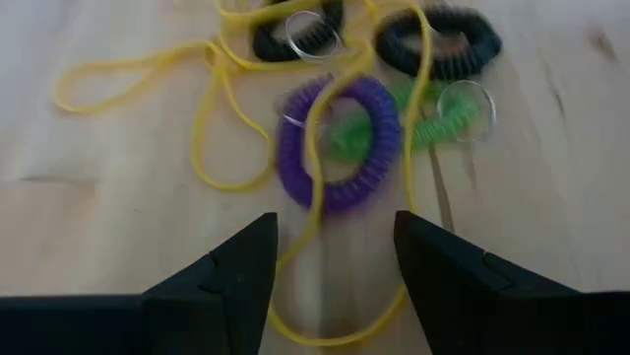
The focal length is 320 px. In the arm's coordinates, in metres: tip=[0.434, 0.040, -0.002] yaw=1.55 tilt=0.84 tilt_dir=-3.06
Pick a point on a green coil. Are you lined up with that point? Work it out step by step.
Green coil: pixel (348, 134)
Where the gripper would land if lowered straight down: (345, 236)
Error right in the picture ≈ 0.003 m
Error up in the picture ≈ 0.037 m
Picture right, in the arm's axes = (cos(yaw), sin(yaw)) = (cos(1.55), sin(1.55)) = (0.021, 1.000)
Picture up, in the arm's axes = (-sin(yaw), cos(yaw)) = (-1.000, 0.021)
Move = error right × picture right + error up × picture up = 0.003 × (0.021, 1.000) + 0.037 × (-1.000, 0.021) = (-0.037, 0.004) m
New position = tip + move = (0.434, 0.040) + (-0.037, 0.004) = (0.397, 0.044) m
Distance to move = √((-0.037)² + 0.004²) = 0.037 m
Lined up (within 0.02 m)? 0.037 ≥ 0.02, so no
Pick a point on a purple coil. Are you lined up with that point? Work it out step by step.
Purple coil: pixel (346, 192)
Where the gripper would land if lowered straight down: (345, 236)
Error right in the picture ≈ 0.002 m
Error up in the picture ≈ 0.011 m
Picture right, in the arm's axes = (cos(yaw), sin(yaw)) = (cos(1.55), sin(1.55)) = (0.021, 1.000)
Picture up, in the arm's axes = (-sin(yaw), cos(yaw)) = (-1.000, 0.021)
Move = error right × picture right + error up × picture up = 0.002 × (0.021, 1.000) + 0.011 × (-1.000, 0.021) = (-0.011, 0.002) m
New position = tip + move = (0.434, 0.040) + (-0.011, 0.002) = (0.423, 0.042) m
Distance to move = √((-0.011)² + 0.002²) = 0.011 m
Lined up (within 0.02 m)? 0.011 < 0.02, so yes
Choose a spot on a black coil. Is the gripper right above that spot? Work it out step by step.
Black coil: pixel (458, 65)
Where the gripper would land if lowered straight down: (345, 236)
Error right in the picture ≈ 0.047 m
Error up in the picture ≈ 0.061 m
Picture right, in the arm's axes = (cos(yaw), sin(yaw)) = (cos(1.55), sin(1.55)) = (0.021, 1.000)
Picture up, in the arm's axes = (-sin(yaw), cos(yaw)) = (-1.000, 0.021)
Move = error right × picture right + error up × picture up = 0.047 × (0.021, 1.000) + 0.061 × (-1.000, 0.021) = (-0.060, 0.048) m
New position = tip + move = (0.434, 0.040) + (-0.060, 0.048) = (0.374, 0.088) m
Distance to move = √((-0.060)² + 0.048²) = 0.077 m
Lined up (within 0.02 m)? 0.077 ≥ 0.02, so no
